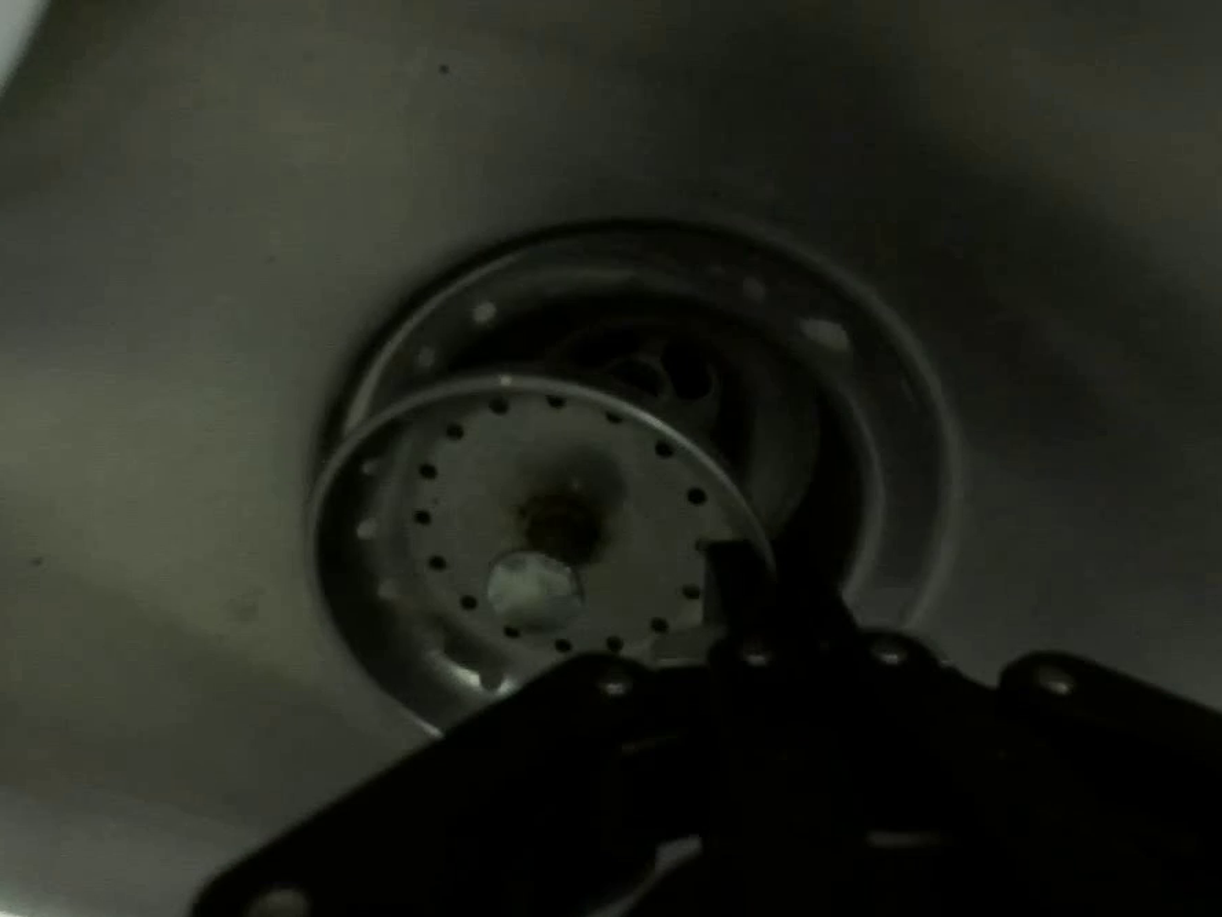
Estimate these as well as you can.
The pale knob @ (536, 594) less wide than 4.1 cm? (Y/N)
Y
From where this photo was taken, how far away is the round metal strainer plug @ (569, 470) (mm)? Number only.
168
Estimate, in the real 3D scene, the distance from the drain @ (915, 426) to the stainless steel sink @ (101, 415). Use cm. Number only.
14.8
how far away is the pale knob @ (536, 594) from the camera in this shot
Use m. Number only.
0.176
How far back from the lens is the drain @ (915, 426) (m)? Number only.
0.179
